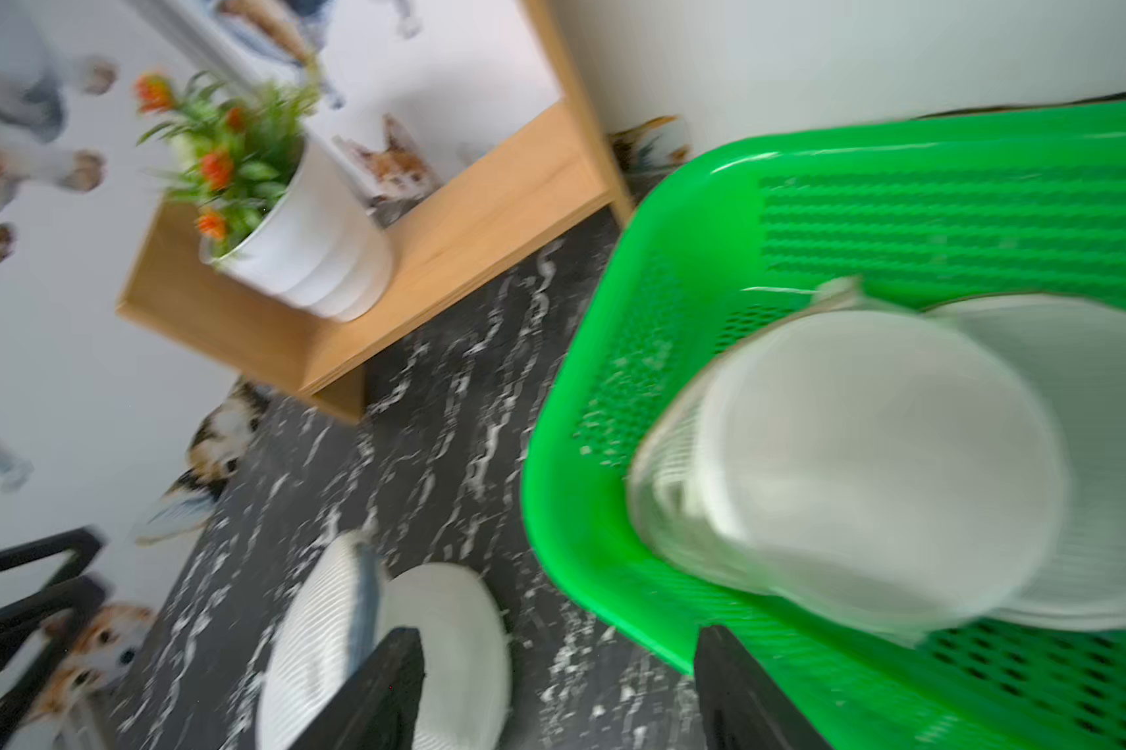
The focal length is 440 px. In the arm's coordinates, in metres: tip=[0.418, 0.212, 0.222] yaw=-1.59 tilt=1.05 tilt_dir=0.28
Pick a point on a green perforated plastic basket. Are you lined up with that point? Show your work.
Green perforated plastic basket: pixel (1059, 200)
Where the gripper would land, going straight down: (685, 657)
Gap right in the picture ≈ 0.194 m
Gap up in the picture ≈ 0.179 m
Picture right, in the arm's axes = (cos(yaw), sin(yaw)) = (cos(-1.59), sin(-1.59)) = (-0.019, -1.000)
Picture up, in the arm's axes = (-sin(yaw), cos(yaw)) = (1.000, -0.019)
Move = gap right × picture right + gap up × picture up = 0.194 × (-0.019, -1.000) + 0.179 × (1.000, -0.019) = (0.175, -0.197) m
New position = tip + move = (0.418, 0.212) + (0.175, -0.197) = (0.593, 0.015) m
Length of the move = √(0.175² + (-0.197)²) = 0.264 m
Lined up (within 0.02 m)? 0.264 ≥ 0.02, so no
